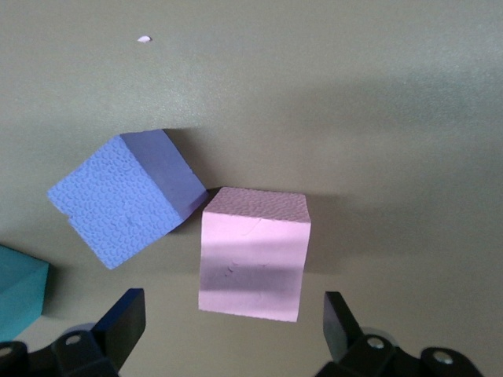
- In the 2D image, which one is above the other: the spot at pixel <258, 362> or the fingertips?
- the fingertips
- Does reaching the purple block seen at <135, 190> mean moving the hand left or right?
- left
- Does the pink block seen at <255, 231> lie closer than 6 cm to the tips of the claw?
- yep
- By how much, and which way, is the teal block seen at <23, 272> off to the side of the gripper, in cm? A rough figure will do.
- left: 17 cm
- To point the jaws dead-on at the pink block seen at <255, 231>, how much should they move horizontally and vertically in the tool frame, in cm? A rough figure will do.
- right: 1 cm; up: 4 cm
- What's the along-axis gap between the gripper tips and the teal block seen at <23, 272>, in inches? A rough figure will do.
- 3 in
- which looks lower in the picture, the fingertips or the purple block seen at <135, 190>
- the fingertips
